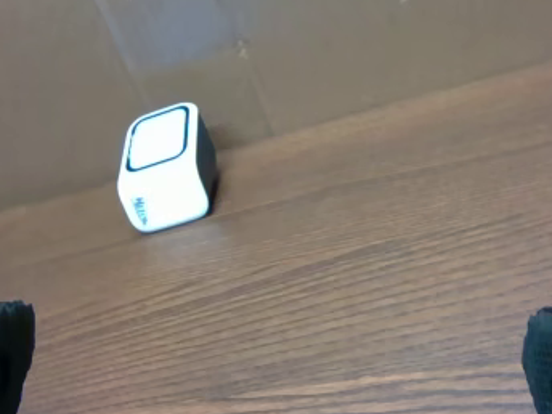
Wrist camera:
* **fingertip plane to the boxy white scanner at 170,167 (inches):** 15.5
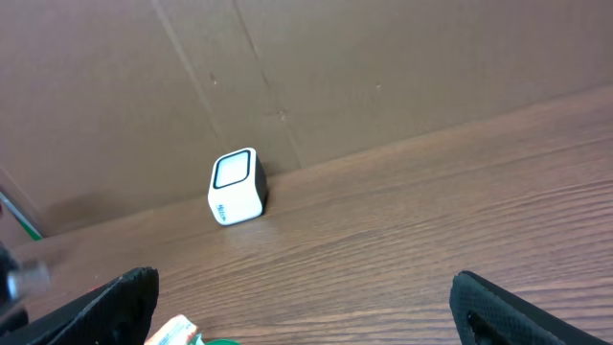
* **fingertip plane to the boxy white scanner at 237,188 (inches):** 15.4
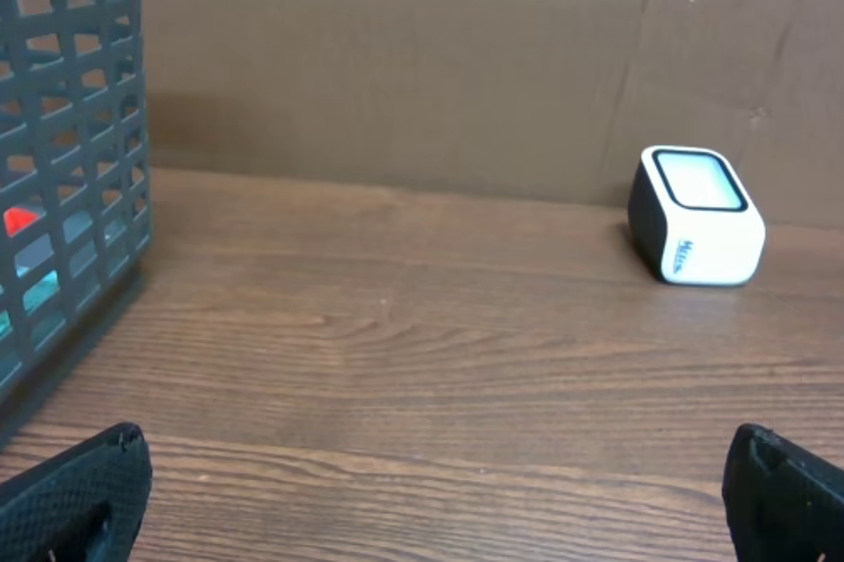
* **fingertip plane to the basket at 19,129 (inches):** 7.1
